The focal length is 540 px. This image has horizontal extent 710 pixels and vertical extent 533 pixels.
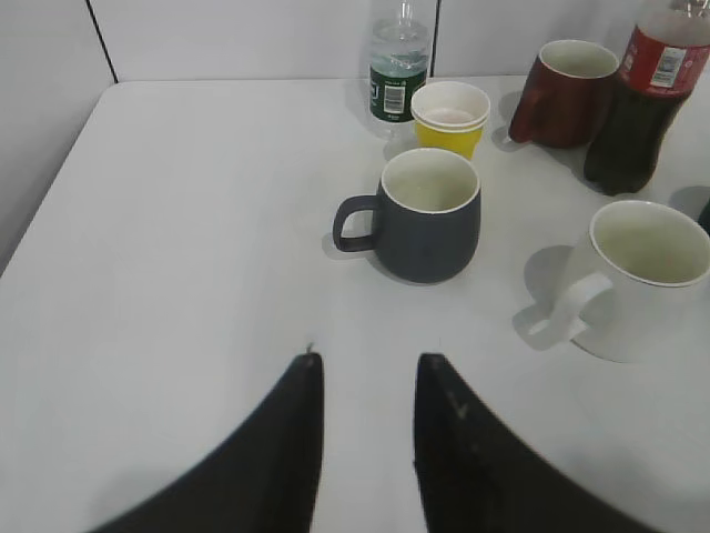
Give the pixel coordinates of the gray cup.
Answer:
[428,212]

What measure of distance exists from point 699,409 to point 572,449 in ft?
0.315

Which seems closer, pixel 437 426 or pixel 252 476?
pixel 252 476

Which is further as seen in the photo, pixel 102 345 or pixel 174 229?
pixel 174 229

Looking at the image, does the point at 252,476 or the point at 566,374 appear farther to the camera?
the point at 566,374

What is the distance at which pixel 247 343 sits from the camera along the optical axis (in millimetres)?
406

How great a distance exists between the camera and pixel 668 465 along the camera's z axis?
34.3cm

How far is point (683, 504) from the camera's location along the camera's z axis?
1.071 ft

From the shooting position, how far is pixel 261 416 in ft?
0.292

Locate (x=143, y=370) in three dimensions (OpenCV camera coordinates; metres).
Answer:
(-0.151, 0.087, 0.392)

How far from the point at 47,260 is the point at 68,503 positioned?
21.6 centimetres

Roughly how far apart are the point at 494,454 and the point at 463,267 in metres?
0.363

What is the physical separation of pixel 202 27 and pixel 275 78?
100 millimetres

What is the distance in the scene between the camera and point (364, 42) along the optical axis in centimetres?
64.9

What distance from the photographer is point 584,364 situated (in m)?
0.393

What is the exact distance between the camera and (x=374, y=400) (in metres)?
0.374

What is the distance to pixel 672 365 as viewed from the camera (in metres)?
0.393

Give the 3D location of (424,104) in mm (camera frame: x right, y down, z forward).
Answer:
(64, -134, 510)
